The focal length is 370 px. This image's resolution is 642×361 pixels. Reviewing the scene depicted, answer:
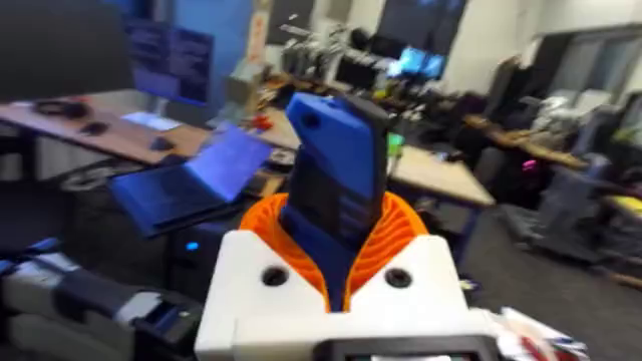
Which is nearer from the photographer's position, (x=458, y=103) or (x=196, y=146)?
(x=196, y=146)

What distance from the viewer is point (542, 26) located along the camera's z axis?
574.5cm

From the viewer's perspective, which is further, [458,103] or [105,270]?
[458,103]

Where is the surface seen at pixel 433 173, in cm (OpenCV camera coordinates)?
(75.2, -1.0, 254.6)

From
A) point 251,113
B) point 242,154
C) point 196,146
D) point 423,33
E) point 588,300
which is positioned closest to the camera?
point 242,154

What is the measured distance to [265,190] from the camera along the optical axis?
1.61 metres

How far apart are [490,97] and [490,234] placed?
316.1 centimetres

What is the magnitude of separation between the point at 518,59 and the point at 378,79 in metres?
2.66

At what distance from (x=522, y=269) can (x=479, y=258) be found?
0.40 m

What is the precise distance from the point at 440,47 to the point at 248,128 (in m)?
4.64

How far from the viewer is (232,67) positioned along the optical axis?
279.8cm

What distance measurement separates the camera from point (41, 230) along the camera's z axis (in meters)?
1.51

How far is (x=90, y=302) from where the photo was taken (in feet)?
1.45

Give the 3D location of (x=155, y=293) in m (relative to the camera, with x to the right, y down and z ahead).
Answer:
(-0.218, 0.152, 0.473)

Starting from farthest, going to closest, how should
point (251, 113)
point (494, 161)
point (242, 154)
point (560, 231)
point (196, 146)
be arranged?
1. point (494, 161)
2. point (560, 231)
3. point (251, 113)
4. point (196, 146)
5. point (242, 154)

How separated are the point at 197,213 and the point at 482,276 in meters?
2.59

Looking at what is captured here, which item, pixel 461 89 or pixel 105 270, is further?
pixel 461 89

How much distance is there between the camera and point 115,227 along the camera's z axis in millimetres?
2431

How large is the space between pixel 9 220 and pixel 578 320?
3497 millimetres

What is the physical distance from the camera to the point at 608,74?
4.45 meters

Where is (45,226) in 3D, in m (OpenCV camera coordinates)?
(-1.177, 0.214, 1.543)

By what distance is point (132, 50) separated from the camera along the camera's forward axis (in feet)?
6.04

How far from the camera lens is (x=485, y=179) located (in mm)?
4891
